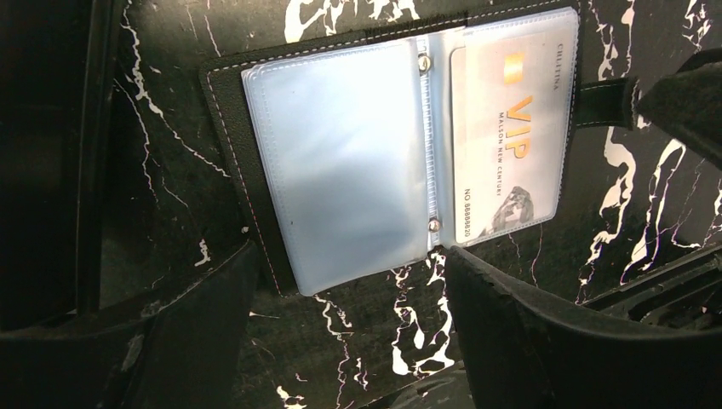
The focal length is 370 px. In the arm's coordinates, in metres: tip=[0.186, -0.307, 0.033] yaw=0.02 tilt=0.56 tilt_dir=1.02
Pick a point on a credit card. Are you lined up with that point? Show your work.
Credit card: at (512, 70)
Spot straight below the gripper: (343, 243)
Gap right in the picture ≈ 0.069 m
Gap up in the picture ≈ 0.069 m
Picture right, in the arm's axes = (cos(yaw), sin(yaw)) = (cos(0.02), sin(0.02)) = (1.000, 0.020)
Picture up, in the arm's axes = (-sin(yaw), cos(yaw)) = (-0.020, 1.000)
Move = gap right × picture right + gap up × picture up = 0.069 × (1.000, 0.020) + 0.069 × (-0.020, 1.000) = (0.068, 0.070) m
Target = tip + move = (0.186, -0.307) + (0.068, 0.070) = (0.254, -0.237) m
Distance to move = √(0.068² + 0.070²) = 0.098 m
Lined up (within 0.02 m)? 0.098 ≥ 0.02, so no
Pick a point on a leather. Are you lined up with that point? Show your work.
Leather: at (219, 74)
Spot straight below the gripper: (343, 243)
Gap right in the picture ≈ -0.041 m
Gap up in the picture ≈ 0.068 m
Picture right, in the arm's axes = (cos(yaw), sin(yaw)) = (cos(0.02), sin(0.02)) = (1.000, 0.020)
Picture up, in the arm's axes = (-sin(yaw), cos(yaw)) = (-0.020, 1.000)
Move = gap right × picture right + gap up × picture up = -0.041 × (1.000, 0.020) + 0.068 × (-0.020, 1.000) = (-0.042, 0.067) m
Target = tip + move = (0.186, -0.307) + (-0.042, 0.067) = (0.144, -0.240) m
Distance to move = √((-0.042)² + 0.067²) = 0.079 m
Lined up (within 0.02 m)? 0.079 ≥ 0.02, so no
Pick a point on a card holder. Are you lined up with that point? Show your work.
Card holder: at (352, 115)
Spot straight below the gripper: (343, 243)
Gap right in the picture ≈ 0.003 m
Gap up in the picture ≈ 0.053 m
Picture right, in the arm's axes = (cos(yaw), sin(yaw)) = (cos(0.02), sin(0.02)) = (1.000, 0.020)
Picture up, in the arm's axes = (-sin(yaw), cos(yaw)) = (-0.020, 1.000)
Move = gap right × picture right + gap up × picture up = 0.003 × (1.000, 0.020) + 0.053 × (-0.020, 1.000) = (0.002, 0.053) m
Target = tip + move = (0.186, -0.307) + (0.002, 0.053) = (0.188, -0.254) m
Distance to move = √(0.002² + 0.053²) = 0.053 m
Lined up (within 0.02 m)? 0.053 ≥ 0.02, so no
